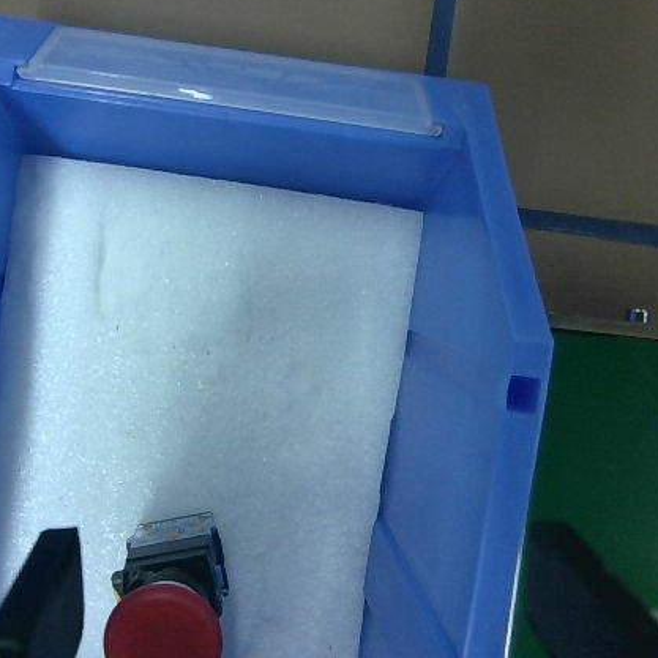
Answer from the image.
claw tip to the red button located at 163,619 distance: 100 mm.
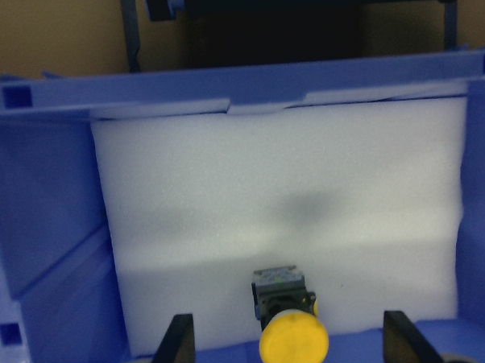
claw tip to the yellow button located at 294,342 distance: 52 mm.
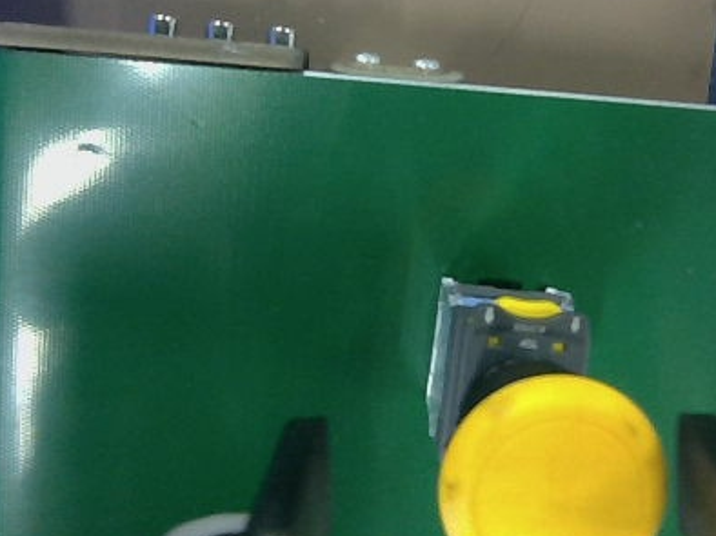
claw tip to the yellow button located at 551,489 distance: 13 mm.
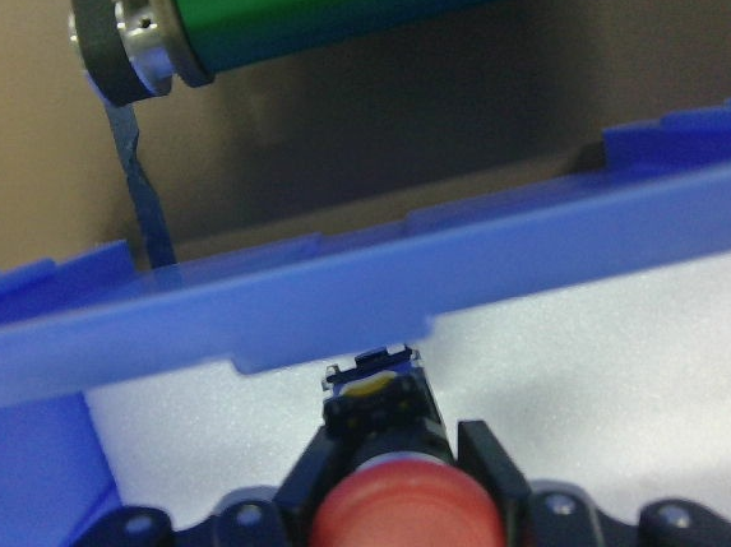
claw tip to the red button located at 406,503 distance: 50 mm.
